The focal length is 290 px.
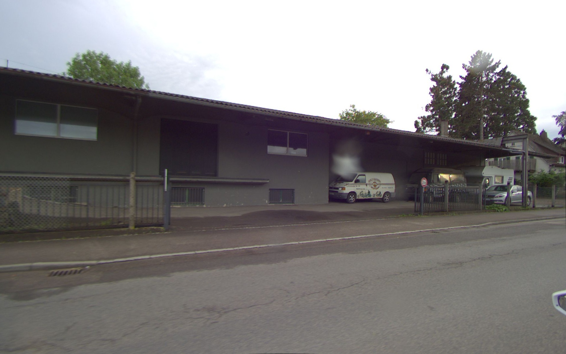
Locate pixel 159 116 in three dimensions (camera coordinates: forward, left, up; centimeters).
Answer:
(1326, 575, 277)

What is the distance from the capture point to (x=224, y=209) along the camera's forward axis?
1249cm

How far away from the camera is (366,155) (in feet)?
68.6

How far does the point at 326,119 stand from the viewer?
42.5 ft

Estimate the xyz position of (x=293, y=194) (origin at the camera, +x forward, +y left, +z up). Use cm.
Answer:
(1632, -47, -83)

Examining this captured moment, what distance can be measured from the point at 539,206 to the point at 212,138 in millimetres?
21133

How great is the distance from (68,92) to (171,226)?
7446 millimetres

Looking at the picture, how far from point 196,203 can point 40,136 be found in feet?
20.9

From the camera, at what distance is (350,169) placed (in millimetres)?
18518

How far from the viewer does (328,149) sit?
1927cm

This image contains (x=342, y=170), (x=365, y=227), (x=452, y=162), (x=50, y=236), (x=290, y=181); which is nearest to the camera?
(x=50, y=236)

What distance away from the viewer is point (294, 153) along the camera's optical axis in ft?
54.2

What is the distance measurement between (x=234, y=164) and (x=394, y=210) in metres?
8.21

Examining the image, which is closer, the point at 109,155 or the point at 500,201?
the point at 109,155

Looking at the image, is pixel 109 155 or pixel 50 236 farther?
pixel 109 155

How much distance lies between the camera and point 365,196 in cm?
2045

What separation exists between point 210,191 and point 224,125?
320 centimetres

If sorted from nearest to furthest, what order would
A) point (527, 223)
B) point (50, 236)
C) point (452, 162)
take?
point (50, 236) → point (527, 223) → point (452, 162)

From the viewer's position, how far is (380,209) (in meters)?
14.6

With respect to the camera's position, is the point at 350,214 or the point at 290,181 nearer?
the point at 350,214

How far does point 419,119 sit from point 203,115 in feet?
158

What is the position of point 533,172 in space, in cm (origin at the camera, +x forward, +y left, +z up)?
(4169, -3562, 90)

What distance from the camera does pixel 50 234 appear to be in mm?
7081
